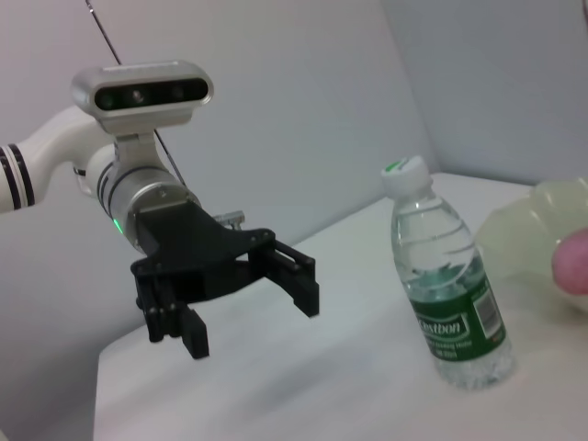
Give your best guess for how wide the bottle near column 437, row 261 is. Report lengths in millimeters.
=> Around 58 mm across.
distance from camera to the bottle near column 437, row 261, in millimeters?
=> 384 mm, roughly.
